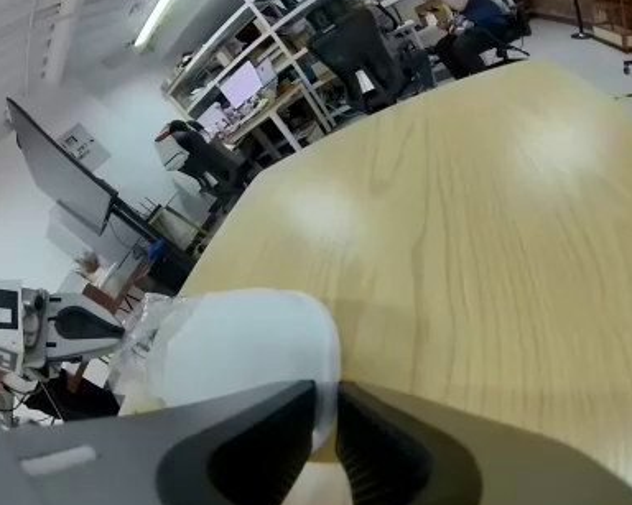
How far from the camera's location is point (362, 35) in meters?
1.277

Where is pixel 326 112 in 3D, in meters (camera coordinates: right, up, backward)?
(0.121, 1.785, -2.931)

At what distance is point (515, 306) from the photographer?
0.348 feet

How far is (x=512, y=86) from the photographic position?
0.227m

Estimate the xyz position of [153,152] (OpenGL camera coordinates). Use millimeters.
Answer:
(-2153, 1329, -2875)

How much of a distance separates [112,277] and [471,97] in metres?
1.518

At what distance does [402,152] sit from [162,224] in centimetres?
302.4

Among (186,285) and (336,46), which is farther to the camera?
(336,46)

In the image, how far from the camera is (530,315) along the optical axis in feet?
0.323

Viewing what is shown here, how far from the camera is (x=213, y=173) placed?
2.194 m

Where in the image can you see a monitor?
[55,180]

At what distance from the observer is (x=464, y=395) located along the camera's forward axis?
0.313 ft

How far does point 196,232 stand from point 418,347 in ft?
10.349

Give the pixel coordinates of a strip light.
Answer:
(158,9)

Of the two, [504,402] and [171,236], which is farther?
[171,236]

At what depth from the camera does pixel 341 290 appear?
192mm

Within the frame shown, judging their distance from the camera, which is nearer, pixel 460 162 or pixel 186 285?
pixel 460 162

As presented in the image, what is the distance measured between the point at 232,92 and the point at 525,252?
3.439 metres

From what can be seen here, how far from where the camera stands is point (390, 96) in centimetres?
154.2
